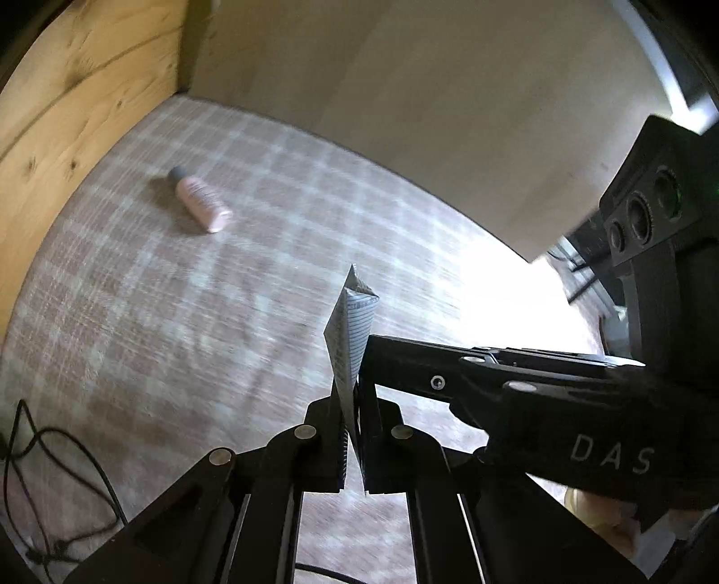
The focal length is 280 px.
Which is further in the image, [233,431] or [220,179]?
[220,179]

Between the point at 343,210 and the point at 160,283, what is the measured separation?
149 mm

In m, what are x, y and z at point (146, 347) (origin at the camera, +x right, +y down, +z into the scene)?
(-0.118, 0.025, 0.121)

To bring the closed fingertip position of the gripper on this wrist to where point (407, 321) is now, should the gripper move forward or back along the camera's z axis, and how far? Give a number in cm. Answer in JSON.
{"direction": "forward", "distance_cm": 7.6}

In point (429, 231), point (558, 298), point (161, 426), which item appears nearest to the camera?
point (161, 426)

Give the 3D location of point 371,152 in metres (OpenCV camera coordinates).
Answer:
(0.016, -0.165, 0.273)

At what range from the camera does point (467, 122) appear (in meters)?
0.22

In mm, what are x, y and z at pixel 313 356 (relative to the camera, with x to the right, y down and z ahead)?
(-26, 33, 163)

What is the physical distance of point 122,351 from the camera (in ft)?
0.37

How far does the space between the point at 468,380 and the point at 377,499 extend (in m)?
0.12

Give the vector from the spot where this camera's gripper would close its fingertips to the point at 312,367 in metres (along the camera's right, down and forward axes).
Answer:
(-0.026, 0.004, 0.030)

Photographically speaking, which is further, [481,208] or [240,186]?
[481,208]

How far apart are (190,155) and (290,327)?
165mm

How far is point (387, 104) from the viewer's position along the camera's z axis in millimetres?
222

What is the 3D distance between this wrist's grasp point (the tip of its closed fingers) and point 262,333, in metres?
0.06

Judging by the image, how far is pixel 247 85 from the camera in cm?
20.6

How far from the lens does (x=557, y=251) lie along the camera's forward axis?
17.43 inches

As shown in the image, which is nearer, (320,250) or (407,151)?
(320,250)

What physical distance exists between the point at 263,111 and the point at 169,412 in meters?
0.29

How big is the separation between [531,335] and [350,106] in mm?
330

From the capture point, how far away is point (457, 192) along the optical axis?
0.982 ft

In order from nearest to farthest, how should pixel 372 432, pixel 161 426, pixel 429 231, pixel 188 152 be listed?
pixel 372 432, pixel 161 426, pixel 188 152, pixel 429 231

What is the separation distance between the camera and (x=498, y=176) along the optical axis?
266mm

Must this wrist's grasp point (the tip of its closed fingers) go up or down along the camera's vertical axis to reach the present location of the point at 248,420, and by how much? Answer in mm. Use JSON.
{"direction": "down", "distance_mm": 30}

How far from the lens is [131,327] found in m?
0.12

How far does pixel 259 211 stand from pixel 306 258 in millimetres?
50

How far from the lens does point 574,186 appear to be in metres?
0.24
